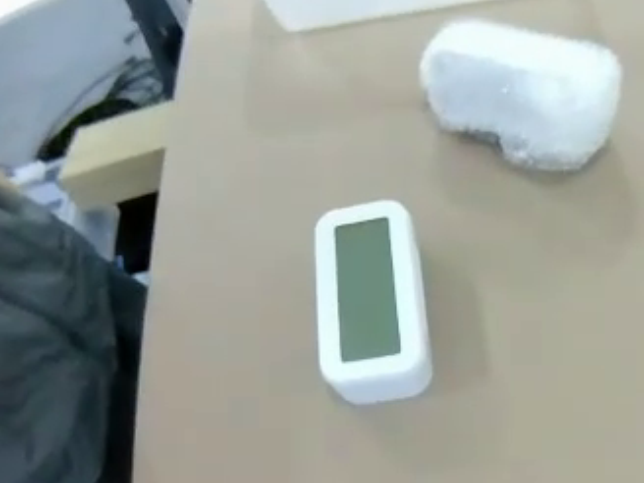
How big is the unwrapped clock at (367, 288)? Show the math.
Actual size ≈ 14.1 cm
Edges: (359, 207), (379, 400)
Size in the image = √((379 - 359)² + (400 - 207)²) = 194 px
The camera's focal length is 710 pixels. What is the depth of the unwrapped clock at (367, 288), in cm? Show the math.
Depth = focal length · actual size / size in the image = 710 · 14.1 / 194 = 51.6 cm
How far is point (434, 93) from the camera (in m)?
0.546
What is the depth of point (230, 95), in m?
0.656
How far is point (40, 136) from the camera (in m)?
2.134
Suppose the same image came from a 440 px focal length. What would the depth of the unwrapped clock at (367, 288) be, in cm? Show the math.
Depth = focal length · actual size / size in the image = 440 · 14.1 / 194 = 32.0 cm
